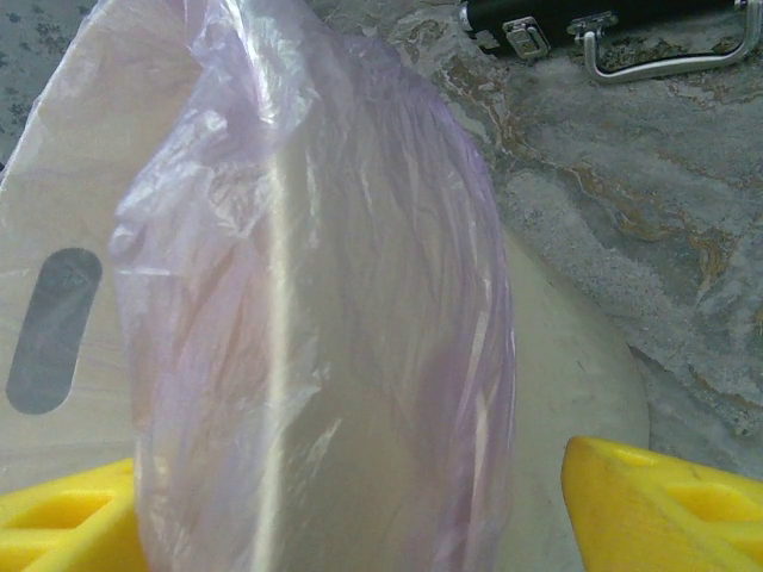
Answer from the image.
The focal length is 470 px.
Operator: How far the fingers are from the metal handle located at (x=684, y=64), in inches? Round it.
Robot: 14
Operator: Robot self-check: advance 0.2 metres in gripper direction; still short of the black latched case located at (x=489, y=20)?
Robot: yes
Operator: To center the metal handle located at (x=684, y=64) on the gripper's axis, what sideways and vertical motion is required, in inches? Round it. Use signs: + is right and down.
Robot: [8, -3]
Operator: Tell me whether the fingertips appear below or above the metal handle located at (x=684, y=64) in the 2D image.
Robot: below
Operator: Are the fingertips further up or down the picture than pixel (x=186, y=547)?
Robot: up
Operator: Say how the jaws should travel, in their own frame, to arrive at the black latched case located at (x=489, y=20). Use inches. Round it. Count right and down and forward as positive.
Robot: [3, -4, 14]
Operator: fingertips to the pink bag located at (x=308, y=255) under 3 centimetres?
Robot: no
